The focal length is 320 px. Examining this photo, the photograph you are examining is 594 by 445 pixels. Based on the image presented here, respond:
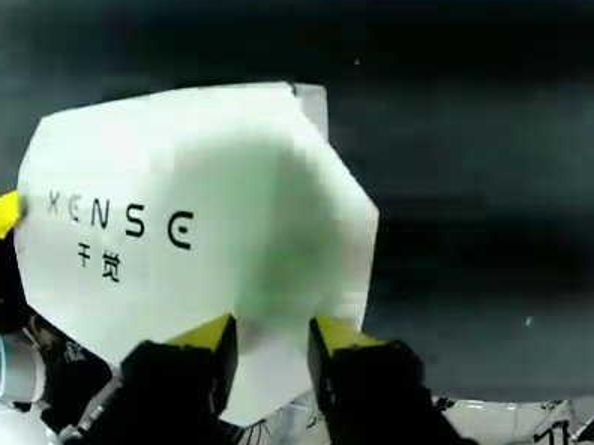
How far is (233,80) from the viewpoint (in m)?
0.148

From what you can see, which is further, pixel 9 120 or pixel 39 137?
pixel 9 120

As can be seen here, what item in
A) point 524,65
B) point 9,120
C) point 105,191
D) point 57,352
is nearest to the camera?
point 524,65

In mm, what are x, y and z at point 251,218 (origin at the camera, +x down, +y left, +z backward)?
(-2, 17, -120)

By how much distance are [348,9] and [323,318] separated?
0.129m

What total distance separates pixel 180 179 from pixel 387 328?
0.503ft

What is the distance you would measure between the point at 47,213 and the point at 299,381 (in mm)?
188

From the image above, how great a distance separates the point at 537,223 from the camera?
127 millimetres

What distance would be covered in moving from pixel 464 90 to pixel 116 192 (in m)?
0.172

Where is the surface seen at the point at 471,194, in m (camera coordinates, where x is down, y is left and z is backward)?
(-0.012, -0.084, -0.134)

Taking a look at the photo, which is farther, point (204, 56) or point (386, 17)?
point (204, 56)

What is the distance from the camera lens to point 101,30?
0.517ft

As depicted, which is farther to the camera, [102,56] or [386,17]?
[102,56]

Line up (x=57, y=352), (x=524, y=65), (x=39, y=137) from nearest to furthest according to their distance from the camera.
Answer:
(x=524, y=65), (x=39, y=137), (x=57, y=352)

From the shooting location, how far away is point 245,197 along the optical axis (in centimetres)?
11.9

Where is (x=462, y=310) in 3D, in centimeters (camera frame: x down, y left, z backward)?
(5.4, -10.0, -16.5)

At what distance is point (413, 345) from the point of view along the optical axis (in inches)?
7.48

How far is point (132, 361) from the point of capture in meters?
0.070

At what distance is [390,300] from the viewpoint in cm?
17.9

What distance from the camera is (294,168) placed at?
0.115 meters

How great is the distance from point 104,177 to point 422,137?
0.160 meters

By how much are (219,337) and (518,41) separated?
0.535 ft

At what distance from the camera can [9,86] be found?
0.750 feet
